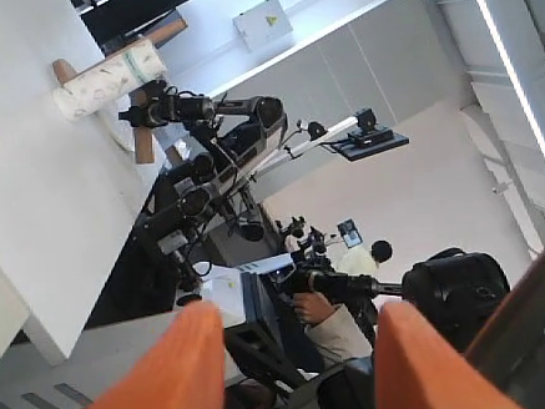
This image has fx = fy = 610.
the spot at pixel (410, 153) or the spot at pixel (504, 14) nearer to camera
spot at pixel (504, 14)
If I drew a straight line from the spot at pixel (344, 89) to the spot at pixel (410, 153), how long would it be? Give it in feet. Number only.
3.0
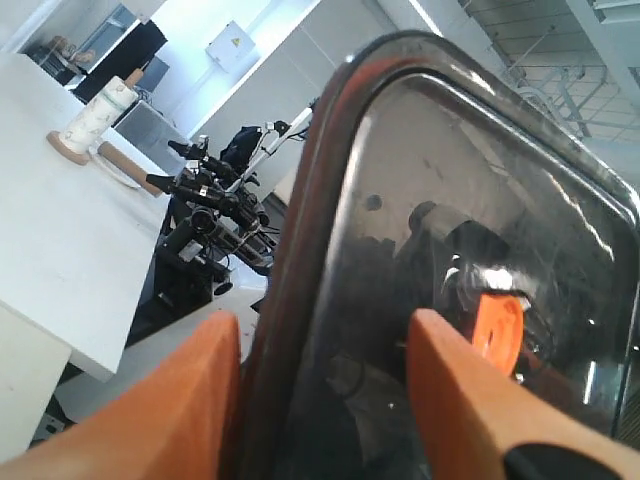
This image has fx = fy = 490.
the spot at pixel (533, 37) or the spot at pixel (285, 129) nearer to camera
spot at pixel (285, 129)
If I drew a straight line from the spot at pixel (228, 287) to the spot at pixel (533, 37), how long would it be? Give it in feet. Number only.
13.1
